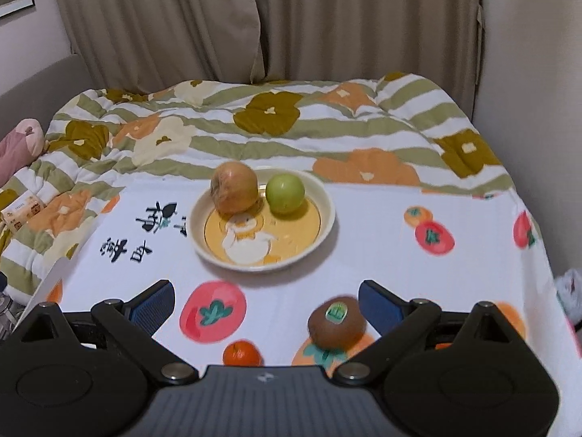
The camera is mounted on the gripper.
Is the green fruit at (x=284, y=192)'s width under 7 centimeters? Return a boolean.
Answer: True
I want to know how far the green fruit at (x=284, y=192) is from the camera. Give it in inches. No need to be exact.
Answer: I'd estimate 16 inches.
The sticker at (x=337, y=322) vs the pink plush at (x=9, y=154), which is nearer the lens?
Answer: That's the sticker.
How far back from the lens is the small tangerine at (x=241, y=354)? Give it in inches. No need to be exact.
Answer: I'd estimate 10 inches.
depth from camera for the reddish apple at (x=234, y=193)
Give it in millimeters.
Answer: 401 millimeters from the camera.
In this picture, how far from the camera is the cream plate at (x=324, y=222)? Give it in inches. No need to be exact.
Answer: 16 inches.
